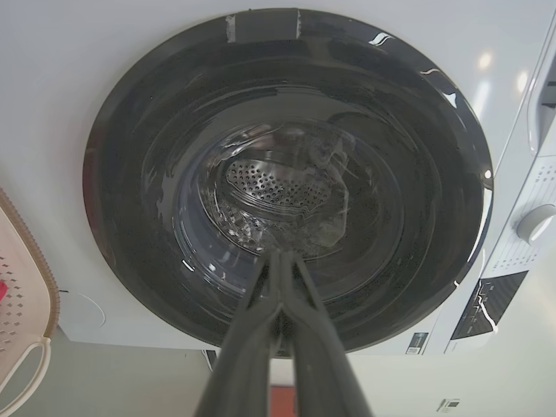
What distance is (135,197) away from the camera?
1.353 feet

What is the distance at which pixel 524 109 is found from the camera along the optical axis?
35.0 cm

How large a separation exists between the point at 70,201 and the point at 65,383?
1.561 feet

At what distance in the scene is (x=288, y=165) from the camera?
1.461 ft

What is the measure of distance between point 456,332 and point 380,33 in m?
0.504

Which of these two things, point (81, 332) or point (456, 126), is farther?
point (81, 332)

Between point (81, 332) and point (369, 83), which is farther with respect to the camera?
point (81, 332)

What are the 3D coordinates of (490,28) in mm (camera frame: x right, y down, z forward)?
(203, -173, 314)

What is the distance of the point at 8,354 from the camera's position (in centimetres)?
41.4

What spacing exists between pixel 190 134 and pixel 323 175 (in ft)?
0.584

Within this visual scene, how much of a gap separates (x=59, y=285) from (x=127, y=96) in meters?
0.395

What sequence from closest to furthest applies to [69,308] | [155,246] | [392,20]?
[392,20], [155,246], [69,308]

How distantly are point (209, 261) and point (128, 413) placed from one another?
708 millimetres

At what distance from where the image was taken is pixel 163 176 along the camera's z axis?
1.353 ft

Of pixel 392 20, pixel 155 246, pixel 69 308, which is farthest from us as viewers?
pixel 69 308

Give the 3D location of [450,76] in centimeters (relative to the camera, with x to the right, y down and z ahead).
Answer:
(17.7, -13.5, 33.8)

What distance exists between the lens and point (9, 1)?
33.6 centimetres

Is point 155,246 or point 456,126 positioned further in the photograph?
point 155,246

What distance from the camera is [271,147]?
1.400ft

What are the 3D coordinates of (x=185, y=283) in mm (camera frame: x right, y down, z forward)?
(-141, 116, 498)

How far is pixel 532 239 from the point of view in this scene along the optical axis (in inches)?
16.32

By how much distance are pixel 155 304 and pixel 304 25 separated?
421mm

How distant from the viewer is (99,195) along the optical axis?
39.9 centimetres
